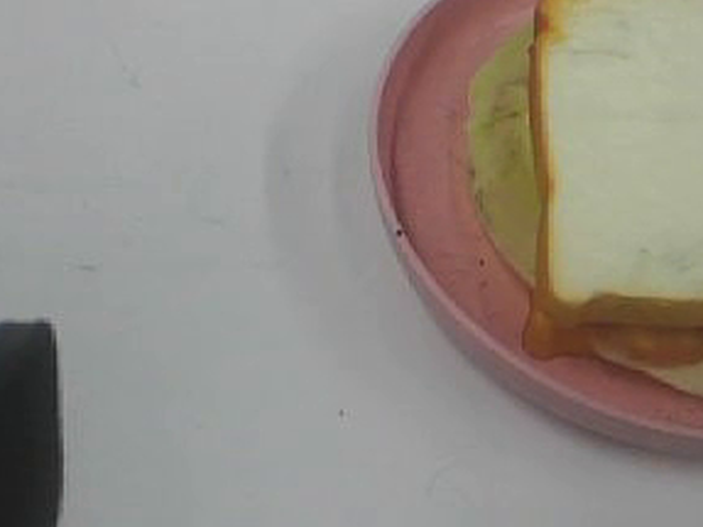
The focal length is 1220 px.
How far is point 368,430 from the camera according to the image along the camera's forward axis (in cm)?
38.6

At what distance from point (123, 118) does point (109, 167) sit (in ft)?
0.074

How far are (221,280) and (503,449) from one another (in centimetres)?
10.7

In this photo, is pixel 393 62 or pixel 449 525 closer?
pixel 449 525

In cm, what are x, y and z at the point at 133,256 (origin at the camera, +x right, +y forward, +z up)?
(-7.3, 41.7, 0.3)

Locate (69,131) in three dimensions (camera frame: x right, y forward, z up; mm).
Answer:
(-101, 445, 48)

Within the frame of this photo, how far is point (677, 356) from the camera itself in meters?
0.378

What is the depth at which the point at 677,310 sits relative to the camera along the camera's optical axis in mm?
361

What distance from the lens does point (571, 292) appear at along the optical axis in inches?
14.05

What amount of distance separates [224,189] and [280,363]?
0.071m

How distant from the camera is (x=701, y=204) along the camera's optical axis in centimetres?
37.2

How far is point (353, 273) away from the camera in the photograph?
1.367 feet

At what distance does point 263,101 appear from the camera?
0.457 m

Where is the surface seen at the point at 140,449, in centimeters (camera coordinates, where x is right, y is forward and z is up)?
(-6.2, 38.0, -5.4)

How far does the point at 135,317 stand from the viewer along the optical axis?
1.328 ft

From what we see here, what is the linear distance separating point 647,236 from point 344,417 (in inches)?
4.26

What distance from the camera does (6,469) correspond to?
10.8 cm

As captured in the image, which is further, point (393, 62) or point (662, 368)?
point (393, 62)

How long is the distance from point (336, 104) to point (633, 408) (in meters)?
0.159

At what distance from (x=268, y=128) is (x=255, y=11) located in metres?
0.061
